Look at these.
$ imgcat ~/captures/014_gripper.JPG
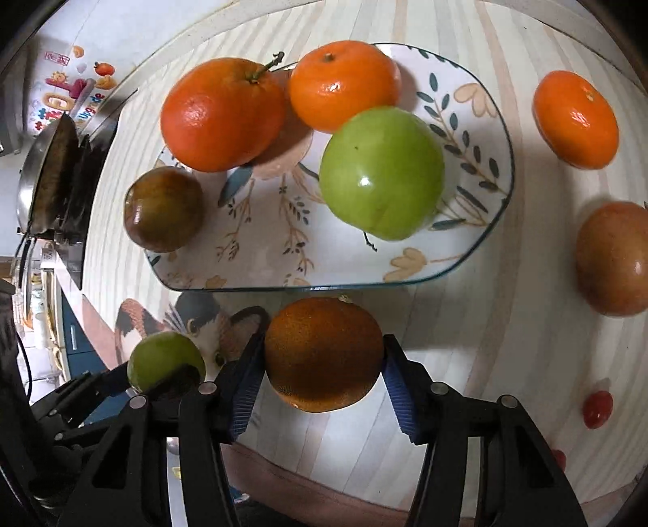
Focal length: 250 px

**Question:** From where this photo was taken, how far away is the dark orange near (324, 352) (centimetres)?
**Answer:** 9.7 cm.

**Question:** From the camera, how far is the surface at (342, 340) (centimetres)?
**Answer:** 9.8 cm.

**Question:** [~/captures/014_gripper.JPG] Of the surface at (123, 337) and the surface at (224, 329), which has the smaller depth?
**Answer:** The surface at (224, 329).

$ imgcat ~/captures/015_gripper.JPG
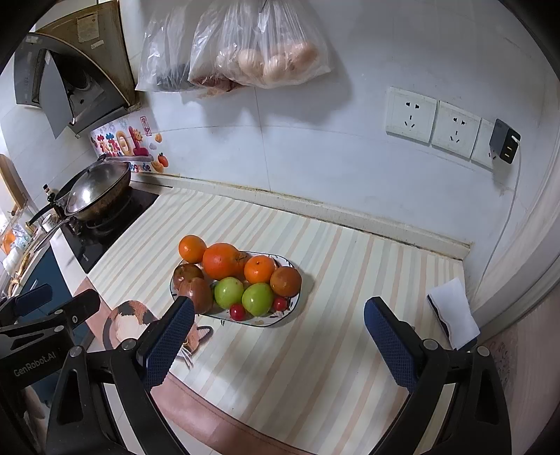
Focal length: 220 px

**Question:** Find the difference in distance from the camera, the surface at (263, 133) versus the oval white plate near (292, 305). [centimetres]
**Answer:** 7.9 cm.

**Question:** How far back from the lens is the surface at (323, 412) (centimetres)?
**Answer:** 25.3 cm.

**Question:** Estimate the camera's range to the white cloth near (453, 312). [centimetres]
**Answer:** 30.8 cm.

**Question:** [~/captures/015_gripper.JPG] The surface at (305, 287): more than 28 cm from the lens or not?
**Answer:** Yes.

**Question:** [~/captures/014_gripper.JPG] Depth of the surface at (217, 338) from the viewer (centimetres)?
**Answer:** 17.8 cm.

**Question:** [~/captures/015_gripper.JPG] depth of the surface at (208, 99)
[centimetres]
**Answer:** 42.6 cm.

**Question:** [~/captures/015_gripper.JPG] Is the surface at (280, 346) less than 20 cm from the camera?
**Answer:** No.

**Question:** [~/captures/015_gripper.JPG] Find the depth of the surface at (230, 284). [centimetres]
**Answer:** 36.7 cm.

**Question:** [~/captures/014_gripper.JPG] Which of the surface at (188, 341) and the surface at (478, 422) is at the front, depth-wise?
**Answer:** The surface at (478, 422).

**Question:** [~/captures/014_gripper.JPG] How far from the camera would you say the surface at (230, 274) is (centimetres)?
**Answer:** 15.0 cm.

